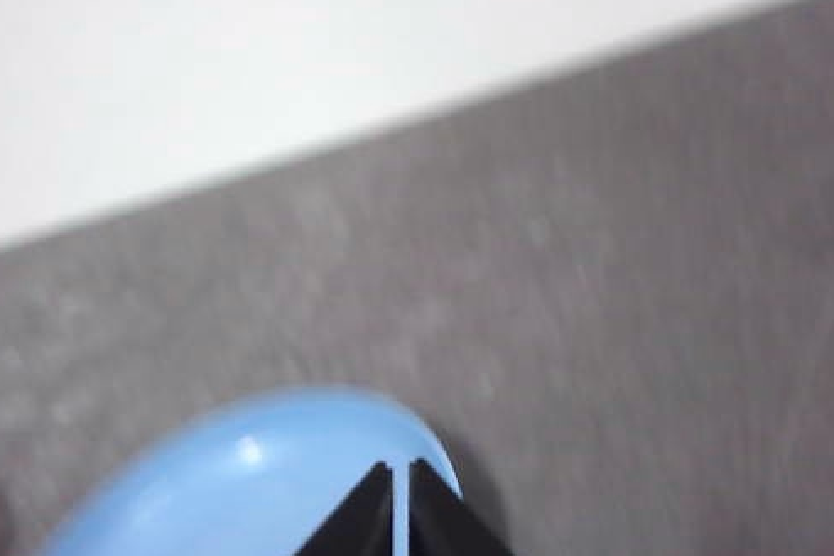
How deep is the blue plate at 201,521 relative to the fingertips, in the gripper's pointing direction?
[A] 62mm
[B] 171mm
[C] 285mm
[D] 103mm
[B] 171mm
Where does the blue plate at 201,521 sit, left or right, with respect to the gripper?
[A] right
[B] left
[B] left
